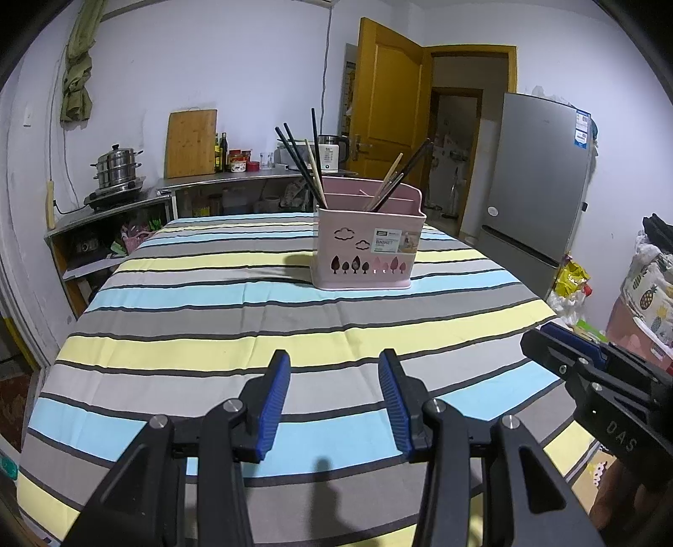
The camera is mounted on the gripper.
Operator: So how far away from us is the point at x=220, y=476 in this picture?
1) 0.7 inches 2) 1.2 inches 3) 1.9 inches 4) 0.5 inches
Robot: 3) 1.9 inches
Operator: So how far away from us is the point at x=155, y=176 in this picture?
1) 48.0 inches 2) 77.9 inches
Robot: 1) 48.0 inches
Operator: So how far away from us is the point at x=153, y=264 in this picture?
1) 24.1 inches 2) 14.3 inches 3) 40.5 inches
Robot: 2) 14.3 inches
Operator: So how far away from us is the point at x=282, y=369 in this picture?
1) 9.4 inches 2) 6.2 inches 3) 4.1 inches 4) 14.2 inches
Robot: 3) 4.1 inches
Operator: So how far away from us is the point at x=175, y=443 in this picture?
1) 4.2 inches 2) 2.3 inches
Robot: 2) 2.3 inches
Operator: So how far away from us is the point at x=232, y=349 in this picture?
1) 5.3 inches 2) 17.0 inches 3) 30.5 inches 4) 9.5 inches
Robot: 4) 9.5 inches
Operator: Can you tell how far the point at x=256, y=221 is from the camera?
1) 88.6 inches 2) 24.1 inches 3) 46.2 inches
Robot: 2) 24.1 inches
Operator: In three-dimensional space, how far apart are the point at x=232, y=349 and the point at x=282, y=369?
1) 2.4 inches 2) 10.3 inches 3) 6.3 inches 4) 3.9 inches
Robot: 3) 6.3 inches
